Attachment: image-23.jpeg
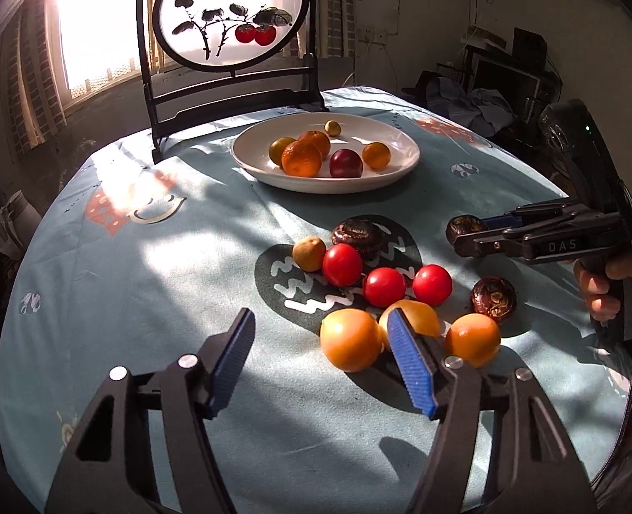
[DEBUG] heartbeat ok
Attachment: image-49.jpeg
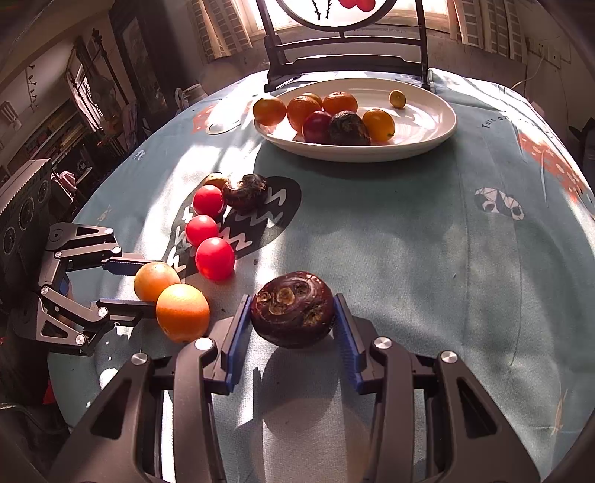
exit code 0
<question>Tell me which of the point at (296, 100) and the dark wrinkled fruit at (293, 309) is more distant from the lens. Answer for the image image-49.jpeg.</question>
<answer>Between the point at (296, 100) and the dark wrinkled fruit at (293, 309), the greater distance from the camera belongs to the point at (296, 100).</answer>
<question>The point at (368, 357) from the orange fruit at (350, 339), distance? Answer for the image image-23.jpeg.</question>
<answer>Between the point at (368, 357) and the orange fruit at (350, 339), the distance is 1.7cm.</answer>
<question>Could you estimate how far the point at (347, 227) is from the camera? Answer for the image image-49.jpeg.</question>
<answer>Measured from the camera, the point at (347, 227) is 16.4cm away.</answer>
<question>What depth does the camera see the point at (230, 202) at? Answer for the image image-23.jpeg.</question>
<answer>The depth at the point at (230, 202) is 27.0cm.</answer>
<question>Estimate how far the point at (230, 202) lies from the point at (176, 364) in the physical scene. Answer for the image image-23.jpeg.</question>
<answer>A straight line from the point at (176, 364) to the point at (230, 202) would be 22.8cm long.</answer>
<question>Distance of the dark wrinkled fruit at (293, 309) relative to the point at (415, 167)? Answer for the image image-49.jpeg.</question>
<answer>Measured point to point, the point at (415, 167) and the dark wrinkled fruit at (293, 309) are 17.5cm apart.</answer>
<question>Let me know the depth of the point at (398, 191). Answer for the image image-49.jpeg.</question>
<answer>The depth at the point at (398, 191) is 17.5cm.</answer>
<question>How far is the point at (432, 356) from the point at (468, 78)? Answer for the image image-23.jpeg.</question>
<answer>The point at (432, 356) and the point at (468, 78) are 177.5cm apart.</answer>
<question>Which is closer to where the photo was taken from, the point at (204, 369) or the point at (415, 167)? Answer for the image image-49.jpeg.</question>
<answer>Comparing how far the point at (204, 369) and the point at (415, 167) are from the camera, the nearer is the point at (204, 369).</answer>
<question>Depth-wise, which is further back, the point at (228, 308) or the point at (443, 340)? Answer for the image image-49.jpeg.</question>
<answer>For the point at (228, 308) versus the point at (443, 340), the deeper object is the point at (228, 308).</answer>
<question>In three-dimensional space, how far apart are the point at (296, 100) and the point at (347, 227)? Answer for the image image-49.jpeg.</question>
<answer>The Euclidean distance from the point at (296, 100) to the point at (347, 227) measures 17.1cm.</answer>
